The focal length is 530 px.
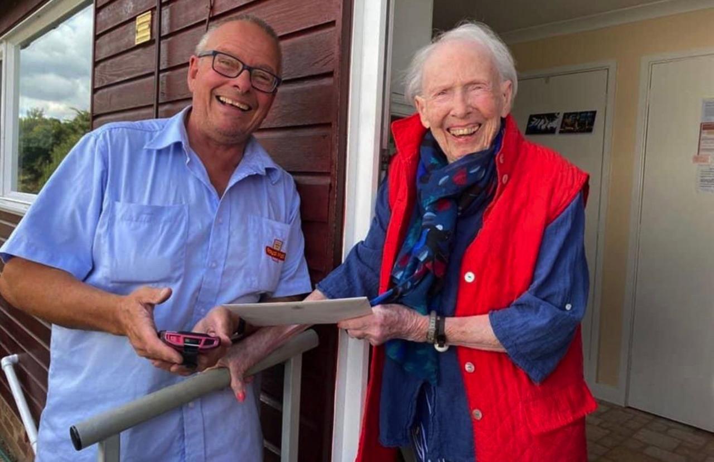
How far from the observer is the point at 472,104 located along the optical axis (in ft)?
3.93

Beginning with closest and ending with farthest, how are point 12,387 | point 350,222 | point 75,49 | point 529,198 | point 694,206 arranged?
point 529,198
point 350,222
point 12,387
point 694,206
point 75,49

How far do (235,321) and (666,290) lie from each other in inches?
116

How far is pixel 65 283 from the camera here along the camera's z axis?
1.16 m

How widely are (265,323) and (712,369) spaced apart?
9.98 feet

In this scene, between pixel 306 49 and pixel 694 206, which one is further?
pixel 694 206

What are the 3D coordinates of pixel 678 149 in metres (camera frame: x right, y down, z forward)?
(1.92, -0.49, 3.17)

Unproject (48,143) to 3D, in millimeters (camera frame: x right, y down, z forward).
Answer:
(-2665, -760, 4578)

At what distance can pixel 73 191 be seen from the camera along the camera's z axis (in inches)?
47.1

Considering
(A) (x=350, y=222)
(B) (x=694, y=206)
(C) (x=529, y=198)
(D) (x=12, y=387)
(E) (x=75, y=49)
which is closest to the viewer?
(C) (x=529, y=198)

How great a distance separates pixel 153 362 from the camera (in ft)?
3.70

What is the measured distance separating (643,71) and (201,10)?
2.65 metres

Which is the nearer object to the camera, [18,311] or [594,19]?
[594,19]

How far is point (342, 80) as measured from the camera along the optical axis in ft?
5.17

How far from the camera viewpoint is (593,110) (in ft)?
11.6

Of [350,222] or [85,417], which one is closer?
[85,417]

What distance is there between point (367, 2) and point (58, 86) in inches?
151

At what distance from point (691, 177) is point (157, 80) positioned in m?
3.03

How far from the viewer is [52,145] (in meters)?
4.52

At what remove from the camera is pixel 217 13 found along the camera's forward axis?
2133 millimetres

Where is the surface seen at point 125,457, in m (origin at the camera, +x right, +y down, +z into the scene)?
(-0.55, 0.53, 1.25)

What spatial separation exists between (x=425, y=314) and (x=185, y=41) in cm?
182

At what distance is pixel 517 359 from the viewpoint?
111cm
